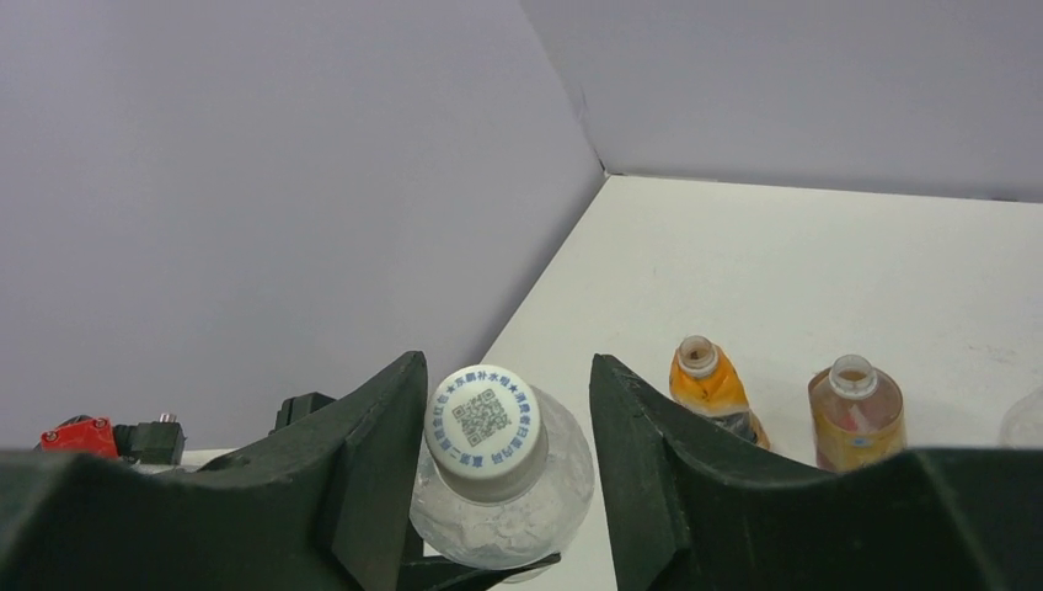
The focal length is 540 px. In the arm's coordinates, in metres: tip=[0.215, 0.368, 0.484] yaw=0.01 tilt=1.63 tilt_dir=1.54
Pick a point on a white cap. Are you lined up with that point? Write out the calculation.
White cap: at (483, 425)
Going straight down, the gripper lands: below the image
Error right in the image ≈ 0.000 m
Error up in the image ≈ -0.026 m, after correcting for the viewing angle (in raw pixels, the point is above the landing spot)
Image right, in the arm's axes = (cos(yaw), sin(yaw)) = (cos(0.01), sin(0.01)) = (1.000, 0.010)
Image up, in the arm's axes = (-sin(yaw), cos(yaw)) = (-0.010, 1.000)
Move = error right × image right + error up × image up = 0.000 × (1.000, 0.010) + (-0.026) × (-0.010, 1.000) = (0.000, -0.026) m
Goal = tip + move = (0.215, 0.368) + (0.000, -0.026) = (0.215, 0.342) m
Length of the move = √(0.000² + (-0.026)²) = 0.026 m
Lined up (within 0.02 m)? 0.026 ≥ 0.02, so no
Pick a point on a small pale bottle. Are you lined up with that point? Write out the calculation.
Small pale bottle: at (852, 393)
Going straight down, the gripper lands: below the image
Error right in the image ≈ 0.123 m
Error up in the image ≈ 0.130 m
Image right, in the arm's axes = (cos(yaw), sin(yaw)) = (cos(0.01), sin(0.01)) = (1.000, 0.010)
Image up, in the arm's axes = (-sin(yaw), cos(yaw)) = (-0.010, 1.000)
Move = error right × image right + error up × image up = 0.123 × (1.000, 0.010) + 0.130 × (-0.010, 1.000) = (0.122, 0.131) m
Goal = tip + move = (0.215, 0.368) + (0.122, 0.131) = (0.337, 0.499) m
Length of the move = √(0.122² + 0.131²) = 0.179 m
Lined up (within 0.02 m)? 0.179 ≥ 0.02, so no
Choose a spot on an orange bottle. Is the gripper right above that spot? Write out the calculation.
Orange bottle: at (707, 390)
Going straight down, the gripper lands: below the image
Error right in the image ≈ 0.025 m
Error up in the image ≈ 0.155 m
Image right, in the arm's axes = (cos(yaw), sin(yaw)) = (cos(0.01), sin(0.01)) = (1.000, 0.010)
Image up, in the arm's axes = (-sin(yaw), cos(yaw)) = (-0.010, 1.000)
Move = error right × image right + error up × image up = 0.025 × (1.000, 0.010) + 0.155 × (-0.010, 1.000) = (0.023, 0.155) m
Goal = tip + move = (0.215, 0.368) + (0.023, 0.155) = (0.238, 0.523) m
Length of the move = √(0.023² + 0.155²) = 0.157 m
Lined up (within 0.02 m)? 0.157 ≥ 0.02, so no
